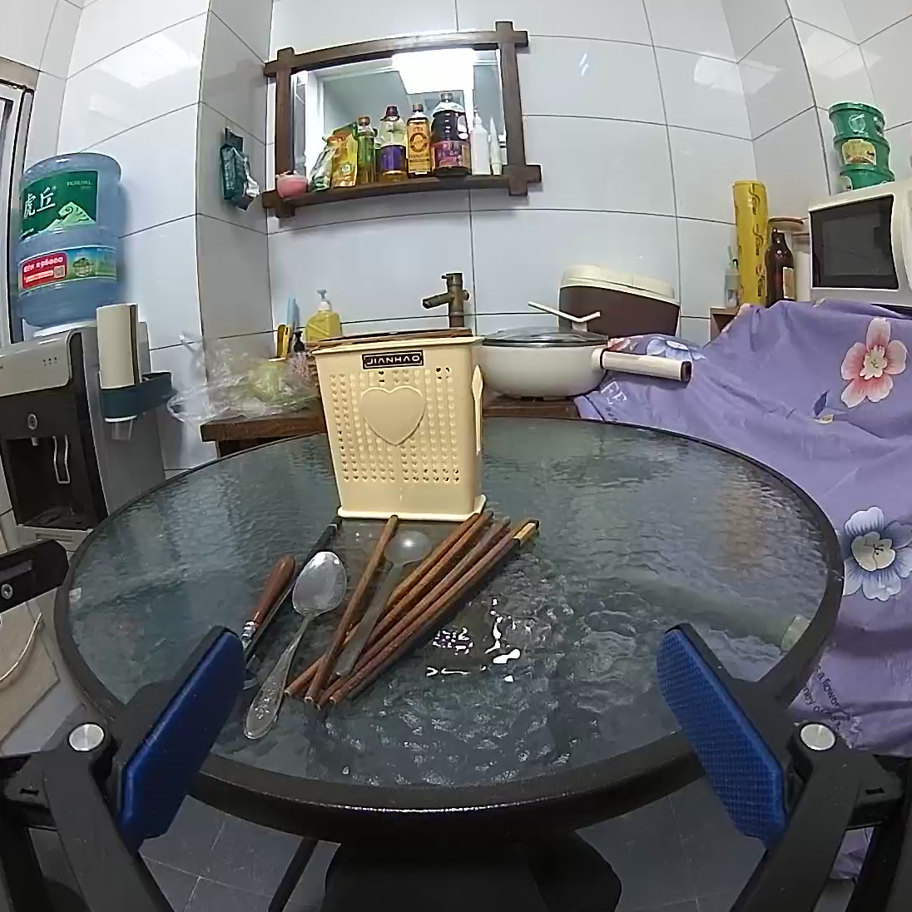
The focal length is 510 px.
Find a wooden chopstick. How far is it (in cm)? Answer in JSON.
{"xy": [344, 620], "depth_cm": 28.7}
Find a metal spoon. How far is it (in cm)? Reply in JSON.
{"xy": [321, 587], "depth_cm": 31.9}
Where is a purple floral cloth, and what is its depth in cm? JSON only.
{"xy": [820, 387], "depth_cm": 73.3}
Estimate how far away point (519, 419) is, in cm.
85.4
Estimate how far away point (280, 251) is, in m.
1.323
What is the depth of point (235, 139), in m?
1.006
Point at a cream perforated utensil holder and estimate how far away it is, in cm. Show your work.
Position in the image: (399, 394)
Edge pixels: (397, 333), (399, 516)
Size in the image = sqrt((399 - 397)**2 + (516 - 333)**2) = 183 px
True size ~ 16.0 cm
Distance from the camera = focal length * true size / size in the image = 510 * 16.0 / 183 = 44.6 cm
